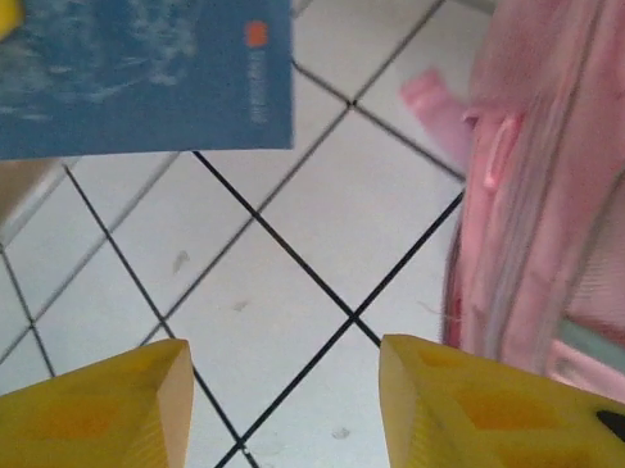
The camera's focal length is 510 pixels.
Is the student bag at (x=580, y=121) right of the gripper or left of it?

Right, that's it.

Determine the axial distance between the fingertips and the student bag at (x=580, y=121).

Something like 14.2 cm.

